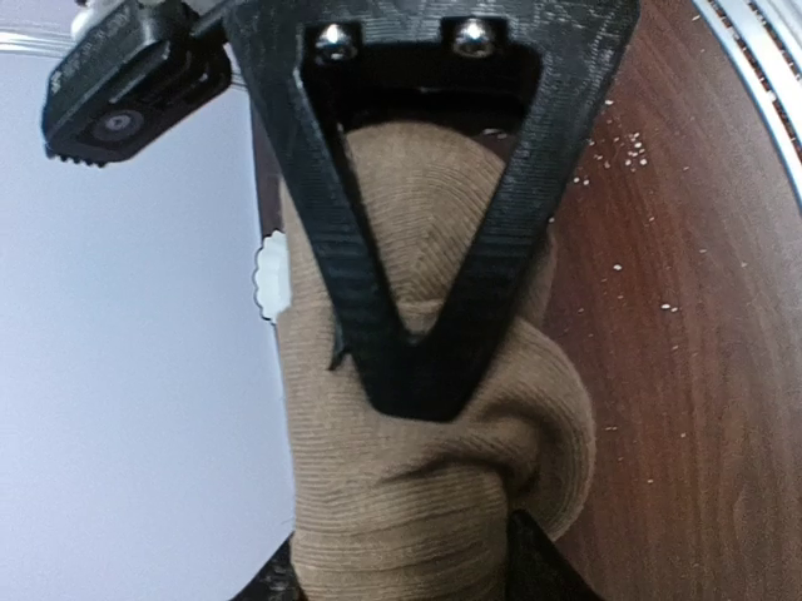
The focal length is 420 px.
from the fingertips, is the tan sock under 0.6 in away

No.

